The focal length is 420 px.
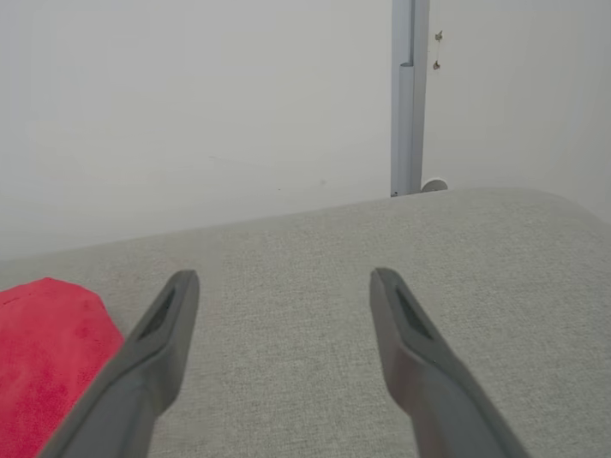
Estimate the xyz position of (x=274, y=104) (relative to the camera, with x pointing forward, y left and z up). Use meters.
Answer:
(0.557, 0.041, 0.166)

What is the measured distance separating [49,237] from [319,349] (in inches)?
19.80

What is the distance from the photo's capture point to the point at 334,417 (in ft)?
0.82

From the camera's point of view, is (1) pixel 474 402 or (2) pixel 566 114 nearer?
(1) pixel 474 402

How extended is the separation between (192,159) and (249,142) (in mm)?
84

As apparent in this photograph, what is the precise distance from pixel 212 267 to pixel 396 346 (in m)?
0.31

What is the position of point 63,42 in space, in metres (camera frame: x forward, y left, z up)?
(0.471, 0.286, 0.222)

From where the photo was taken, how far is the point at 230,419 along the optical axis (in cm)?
25.1

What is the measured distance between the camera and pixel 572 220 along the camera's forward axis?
41.8 cm

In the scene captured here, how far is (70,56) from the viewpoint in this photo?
0.48m

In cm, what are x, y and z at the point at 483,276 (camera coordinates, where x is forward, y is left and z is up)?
(34.7, -13.9, -3.7)

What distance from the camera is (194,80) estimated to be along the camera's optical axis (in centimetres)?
52.2

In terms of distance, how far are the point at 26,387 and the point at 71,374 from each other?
2.4 cm

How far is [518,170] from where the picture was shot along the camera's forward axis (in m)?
0.72

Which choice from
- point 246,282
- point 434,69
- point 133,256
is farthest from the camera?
point 434,69

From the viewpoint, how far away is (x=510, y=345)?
0.943 ft

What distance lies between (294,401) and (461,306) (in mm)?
141

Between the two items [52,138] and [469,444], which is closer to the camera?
[469,444]

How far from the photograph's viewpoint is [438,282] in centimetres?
34.3

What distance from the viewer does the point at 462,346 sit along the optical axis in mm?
288

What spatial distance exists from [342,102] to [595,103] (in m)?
0.41

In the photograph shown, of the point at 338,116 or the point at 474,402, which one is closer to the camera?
the point at 474,402

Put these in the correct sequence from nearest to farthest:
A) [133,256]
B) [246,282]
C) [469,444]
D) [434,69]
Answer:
1. [469,444]
2. [246,282]
3. [133,256]
4. [434,69]
